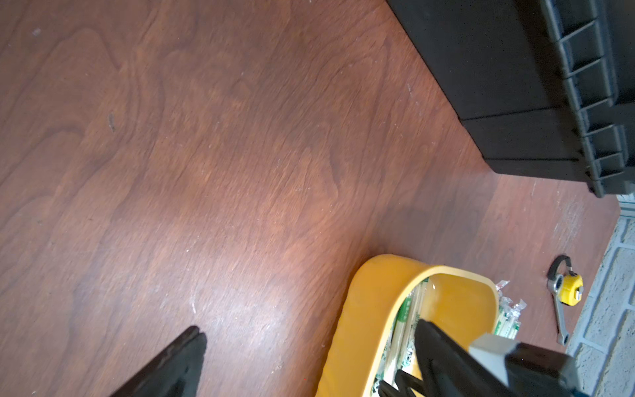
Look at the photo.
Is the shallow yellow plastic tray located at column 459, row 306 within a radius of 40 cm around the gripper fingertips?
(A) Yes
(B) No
A
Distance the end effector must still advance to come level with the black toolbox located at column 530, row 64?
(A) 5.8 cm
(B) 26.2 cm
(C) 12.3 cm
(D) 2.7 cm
C
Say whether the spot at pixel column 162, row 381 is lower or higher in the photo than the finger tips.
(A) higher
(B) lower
B
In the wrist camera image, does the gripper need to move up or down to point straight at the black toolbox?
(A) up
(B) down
A
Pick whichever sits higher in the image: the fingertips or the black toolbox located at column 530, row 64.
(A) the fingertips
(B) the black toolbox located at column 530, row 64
B
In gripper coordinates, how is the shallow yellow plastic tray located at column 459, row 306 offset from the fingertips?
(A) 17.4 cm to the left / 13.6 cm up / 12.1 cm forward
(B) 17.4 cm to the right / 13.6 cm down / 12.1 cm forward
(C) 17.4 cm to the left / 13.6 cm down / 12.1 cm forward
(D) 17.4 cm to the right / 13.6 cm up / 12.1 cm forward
B
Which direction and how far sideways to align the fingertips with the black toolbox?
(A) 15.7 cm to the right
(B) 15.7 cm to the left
A
